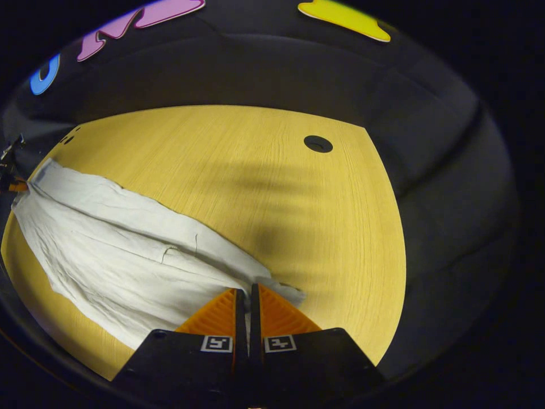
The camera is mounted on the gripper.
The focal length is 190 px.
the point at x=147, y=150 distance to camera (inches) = 10.7
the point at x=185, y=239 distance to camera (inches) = 6.8
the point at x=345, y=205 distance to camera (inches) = 9.2
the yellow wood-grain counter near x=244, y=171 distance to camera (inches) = 9.9
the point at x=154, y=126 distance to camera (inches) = 12.7
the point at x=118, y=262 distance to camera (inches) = 5.2
